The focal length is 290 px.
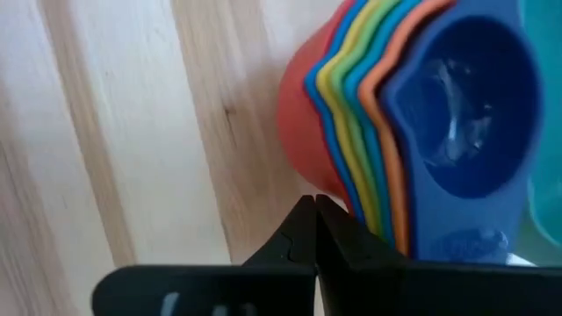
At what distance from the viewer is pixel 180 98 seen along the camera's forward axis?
11.4 centimetres

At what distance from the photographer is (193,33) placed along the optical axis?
4.50 inches

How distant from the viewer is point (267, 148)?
0.128m

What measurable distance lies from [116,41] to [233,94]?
0.047 meters

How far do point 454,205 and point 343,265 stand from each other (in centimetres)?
4.0

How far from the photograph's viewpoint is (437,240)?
0.256 ft

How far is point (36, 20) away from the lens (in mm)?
96

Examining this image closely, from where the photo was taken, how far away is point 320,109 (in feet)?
0.265

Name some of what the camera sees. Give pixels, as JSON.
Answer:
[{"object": "nested measuring cups", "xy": [399, 132]}]

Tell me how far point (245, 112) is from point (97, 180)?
0.063 m

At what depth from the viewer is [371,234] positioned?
0.072 meters

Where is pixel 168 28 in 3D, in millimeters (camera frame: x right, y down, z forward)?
(-46, -52, 111)

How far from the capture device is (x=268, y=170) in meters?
0.129

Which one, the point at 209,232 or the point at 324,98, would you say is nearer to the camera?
the point at 324,98

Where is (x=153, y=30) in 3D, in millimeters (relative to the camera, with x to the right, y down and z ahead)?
(-51, -50, 109)

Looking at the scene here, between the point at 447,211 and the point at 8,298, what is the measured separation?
0.147 m

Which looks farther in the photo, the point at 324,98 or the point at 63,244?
the point at 63,244
